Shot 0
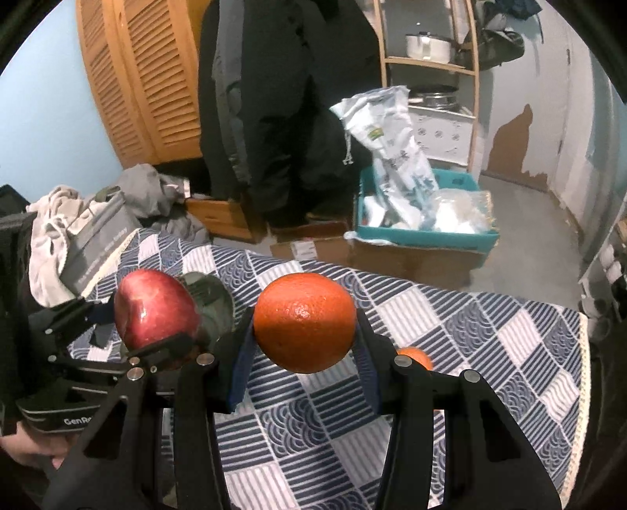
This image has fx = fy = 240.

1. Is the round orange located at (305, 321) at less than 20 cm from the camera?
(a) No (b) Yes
b
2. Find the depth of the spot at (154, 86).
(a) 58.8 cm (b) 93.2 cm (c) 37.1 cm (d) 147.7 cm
a
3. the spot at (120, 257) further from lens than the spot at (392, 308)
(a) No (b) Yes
b
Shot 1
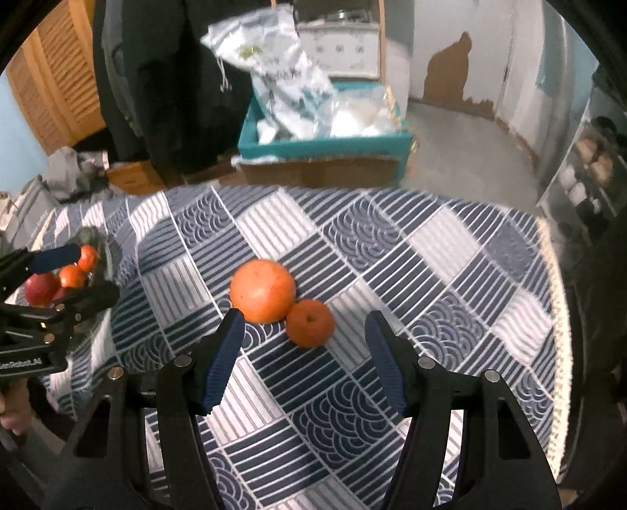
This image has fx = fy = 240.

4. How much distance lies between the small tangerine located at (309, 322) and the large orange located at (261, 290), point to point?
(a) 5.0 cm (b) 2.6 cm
a
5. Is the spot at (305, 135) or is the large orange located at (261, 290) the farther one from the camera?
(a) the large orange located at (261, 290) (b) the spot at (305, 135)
b
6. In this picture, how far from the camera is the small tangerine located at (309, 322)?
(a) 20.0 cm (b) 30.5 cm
a
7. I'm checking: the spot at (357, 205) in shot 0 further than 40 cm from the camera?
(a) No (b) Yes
b
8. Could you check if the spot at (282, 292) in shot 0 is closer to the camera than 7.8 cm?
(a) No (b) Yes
a
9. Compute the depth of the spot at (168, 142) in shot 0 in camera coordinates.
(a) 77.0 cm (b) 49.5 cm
a
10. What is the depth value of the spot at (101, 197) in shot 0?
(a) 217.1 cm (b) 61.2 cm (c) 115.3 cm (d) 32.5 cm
b
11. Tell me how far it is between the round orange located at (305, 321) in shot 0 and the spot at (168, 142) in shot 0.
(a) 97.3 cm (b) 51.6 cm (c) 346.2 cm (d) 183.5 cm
a
